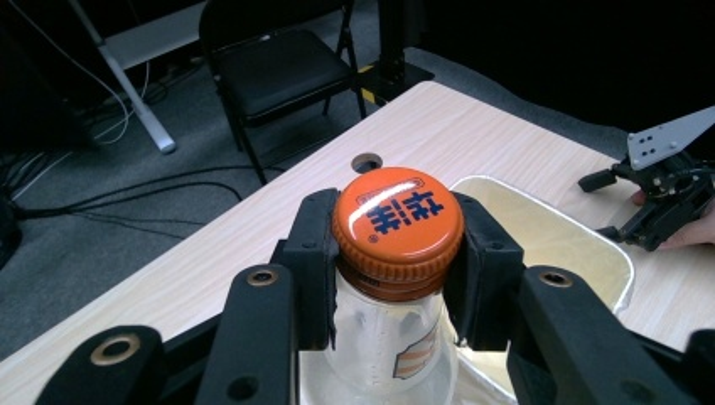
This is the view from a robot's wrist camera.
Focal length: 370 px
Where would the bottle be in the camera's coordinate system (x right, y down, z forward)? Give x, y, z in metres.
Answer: [0.008, 0.043, 0.097]
